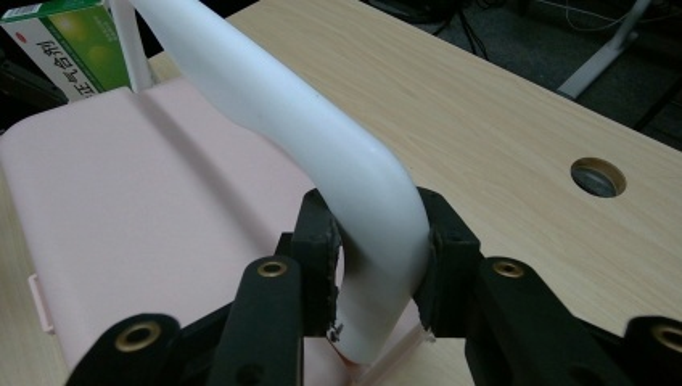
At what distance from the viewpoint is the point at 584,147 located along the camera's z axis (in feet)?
1.21

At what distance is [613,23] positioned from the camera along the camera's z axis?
56.33 inches

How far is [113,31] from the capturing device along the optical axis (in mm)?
344

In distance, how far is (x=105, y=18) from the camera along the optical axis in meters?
0.33

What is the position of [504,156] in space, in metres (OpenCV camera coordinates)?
(0.173, -0.038, 0.367)

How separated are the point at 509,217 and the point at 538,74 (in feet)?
4.20

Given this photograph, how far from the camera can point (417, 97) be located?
424 mm

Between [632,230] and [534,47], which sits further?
[534,47]

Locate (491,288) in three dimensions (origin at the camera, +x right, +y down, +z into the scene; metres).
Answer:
(0.028, 0.018, 0.065)

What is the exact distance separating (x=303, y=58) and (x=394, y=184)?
446mm

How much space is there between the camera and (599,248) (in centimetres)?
30.5

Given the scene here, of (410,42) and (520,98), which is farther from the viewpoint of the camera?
(410,42)

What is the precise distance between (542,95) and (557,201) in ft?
0.49

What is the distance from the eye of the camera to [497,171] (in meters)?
0.36

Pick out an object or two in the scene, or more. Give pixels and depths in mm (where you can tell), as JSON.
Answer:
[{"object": "white handle", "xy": [306, 127]}, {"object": "carton", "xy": [65, 44], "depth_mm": 342}]

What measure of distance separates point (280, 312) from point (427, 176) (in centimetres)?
31.9

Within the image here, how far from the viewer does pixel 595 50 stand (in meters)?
1.40

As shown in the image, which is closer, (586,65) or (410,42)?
(410,42)
